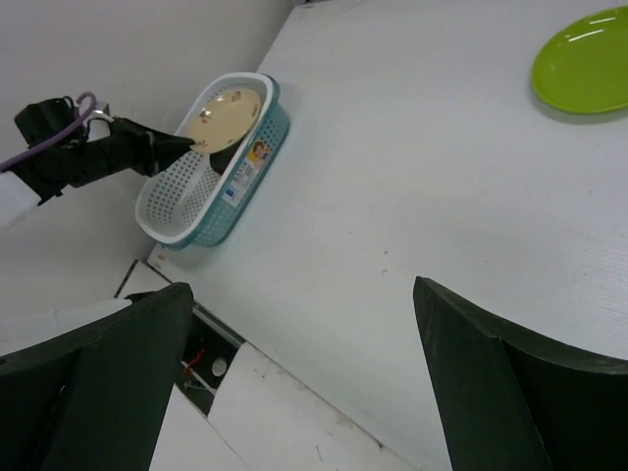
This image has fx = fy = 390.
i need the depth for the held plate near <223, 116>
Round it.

~71 cm

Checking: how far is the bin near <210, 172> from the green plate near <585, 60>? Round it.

~67 cm

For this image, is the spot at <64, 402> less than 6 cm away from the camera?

no

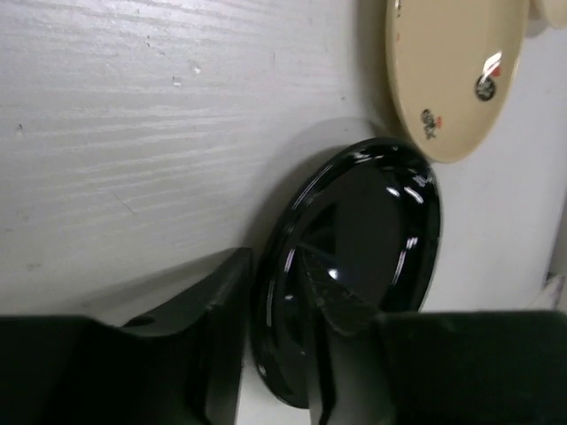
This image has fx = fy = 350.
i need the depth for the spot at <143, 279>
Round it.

~12 cm

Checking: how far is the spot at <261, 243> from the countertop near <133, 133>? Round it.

~7 cm

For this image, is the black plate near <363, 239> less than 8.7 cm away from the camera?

no

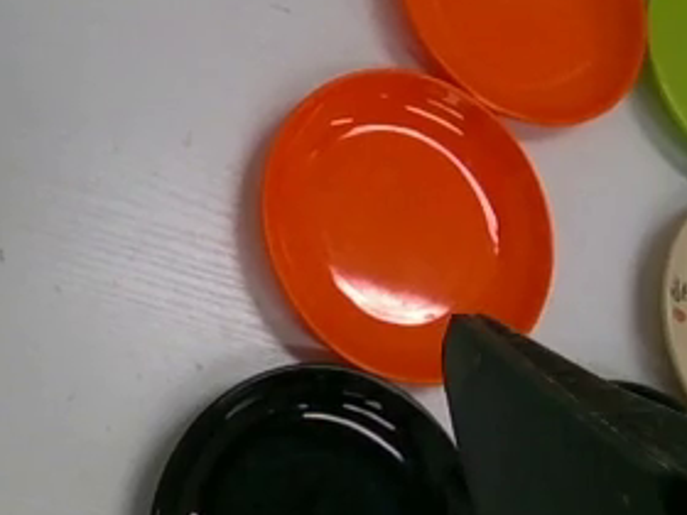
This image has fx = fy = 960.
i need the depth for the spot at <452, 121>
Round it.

~48 cm

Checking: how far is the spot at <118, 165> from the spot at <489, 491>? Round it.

~31 cm

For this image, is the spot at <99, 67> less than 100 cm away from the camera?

yes

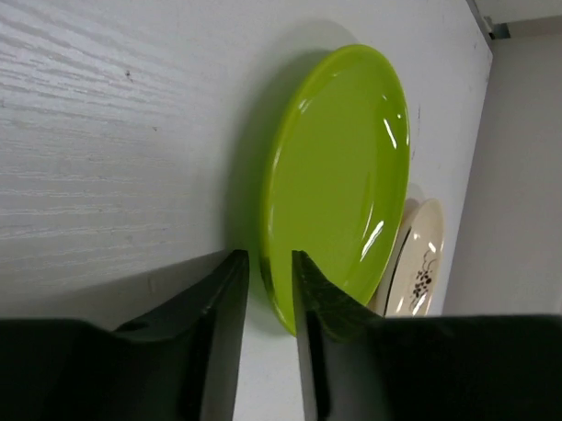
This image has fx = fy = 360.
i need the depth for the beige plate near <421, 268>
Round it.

~36 cm

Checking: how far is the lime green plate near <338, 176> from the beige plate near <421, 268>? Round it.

~23 cm

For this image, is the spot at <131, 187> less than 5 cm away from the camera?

no

